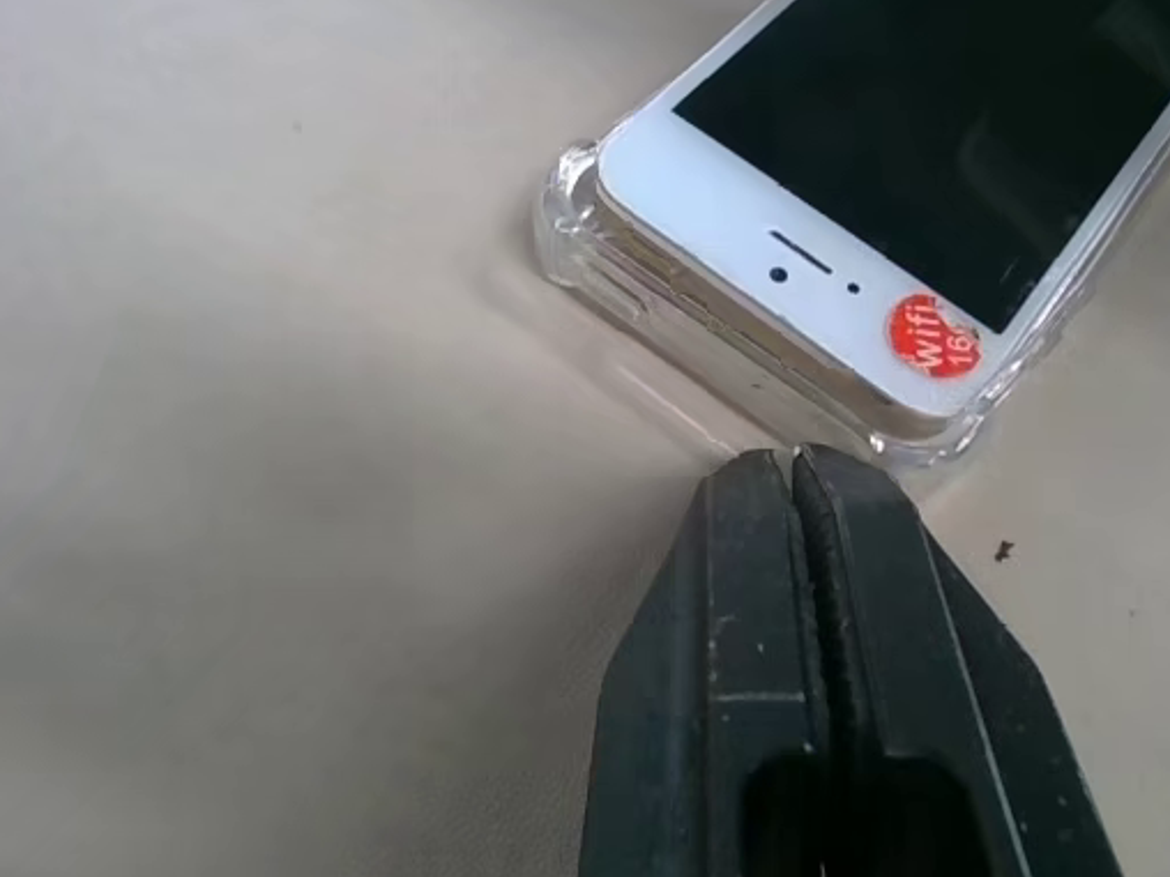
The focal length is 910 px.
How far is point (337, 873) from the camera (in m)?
0.082
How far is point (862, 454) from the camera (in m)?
0.108
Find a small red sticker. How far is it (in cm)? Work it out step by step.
Location: (931, 334)
Opposite edges: (894, 306), (965, 372)
Size in pixels = sqrt((965 - 894)**2 + (372 - 306)**2) = 97 px
True size ~ 1.1 cm
Distance = focal length * true size / size in pixels = 910 * 1.1 / 97 = 10.3 cm
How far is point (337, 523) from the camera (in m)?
0.097
